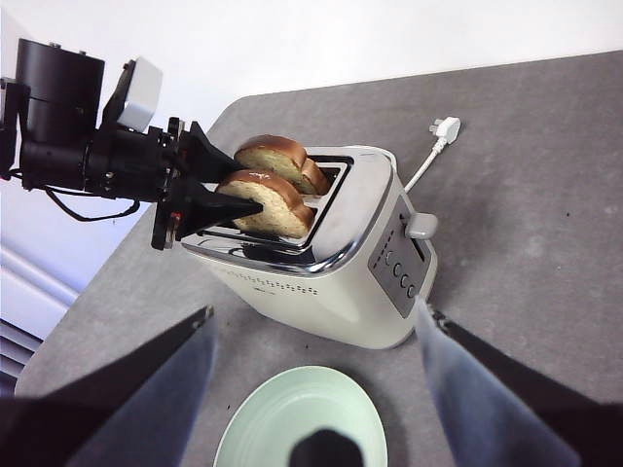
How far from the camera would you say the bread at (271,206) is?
0.423 m
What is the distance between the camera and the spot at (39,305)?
1.374 m
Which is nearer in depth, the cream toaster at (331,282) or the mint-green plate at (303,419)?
the cream toaster
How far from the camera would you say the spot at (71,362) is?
0.753 m
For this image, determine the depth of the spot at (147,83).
0.357 m
